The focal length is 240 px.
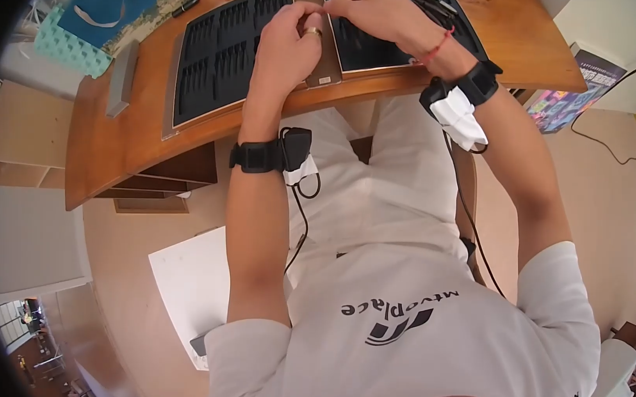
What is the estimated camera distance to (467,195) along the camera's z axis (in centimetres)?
47.8

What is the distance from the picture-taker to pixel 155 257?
1.924 feet

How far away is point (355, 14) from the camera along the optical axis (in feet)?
0.640

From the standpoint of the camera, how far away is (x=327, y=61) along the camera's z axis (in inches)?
11.33

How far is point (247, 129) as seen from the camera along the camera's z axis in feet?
0.816

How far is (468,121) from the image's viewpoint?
19.8 centimetres

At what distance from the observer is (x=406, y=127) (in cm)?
48.2

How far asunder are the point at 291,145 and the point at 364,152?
31.1 centimetres

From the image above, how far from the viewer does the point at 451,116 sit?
19.8 centimetres

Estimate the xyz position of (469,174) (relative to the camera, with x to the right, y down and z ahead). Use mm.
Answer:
(347, -55, 470)

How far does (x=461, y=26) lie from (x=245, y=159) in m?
0.377

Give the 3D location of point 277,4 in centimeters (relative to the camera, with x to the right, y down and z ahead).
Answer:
(-7.9, -33.0, 30.4)

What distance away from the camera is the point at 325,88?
297 millimetres

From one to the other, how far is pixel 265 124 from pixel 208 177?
1.239 feet

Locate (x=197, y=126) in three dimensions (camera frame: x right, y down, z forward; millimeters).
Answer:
(-192, -111, 331)

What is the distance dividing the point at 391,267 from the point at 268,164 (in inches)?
8.14
